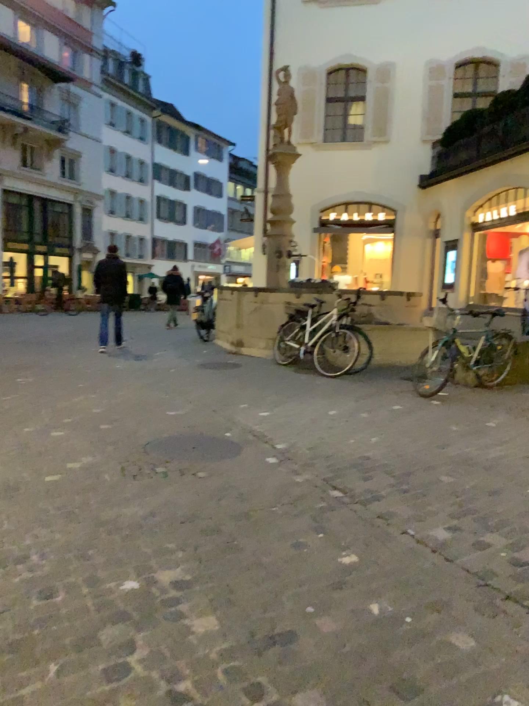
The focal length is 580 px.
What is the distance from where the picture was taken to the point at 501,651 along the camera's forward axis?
2109mm

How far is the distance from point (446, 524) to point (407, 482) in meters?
0.64

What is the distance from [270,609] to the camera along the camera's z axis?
229 centimetres

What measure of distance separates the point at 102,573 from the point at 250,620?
0.71 meters

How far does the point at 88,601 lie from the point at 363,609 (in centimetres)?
109

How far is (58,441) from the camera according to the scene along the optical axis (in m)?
4.38

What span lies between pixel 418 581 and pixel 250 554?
770mm

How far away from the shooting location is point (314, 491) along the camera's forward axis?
12.0 feet

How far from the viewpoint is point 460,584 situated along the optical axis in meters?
2.56

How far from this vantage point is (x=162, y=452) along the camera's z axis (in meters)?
4.29

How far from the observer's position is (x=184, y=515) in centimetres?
316

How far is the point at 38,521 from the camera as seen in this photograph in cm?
299

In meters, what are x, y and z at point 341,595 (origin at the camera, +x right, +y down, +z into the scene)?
(0.33, 1.04, 2.43)

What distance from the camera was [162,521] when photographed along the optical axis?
121 inches

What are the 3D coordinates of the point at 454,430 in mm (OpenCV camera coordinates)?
(1633, 725, 4980)

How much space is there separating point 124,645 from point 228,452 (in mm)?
2377

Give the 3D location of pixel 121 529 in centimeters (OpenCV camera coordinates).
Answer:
(-72, 93, 294)
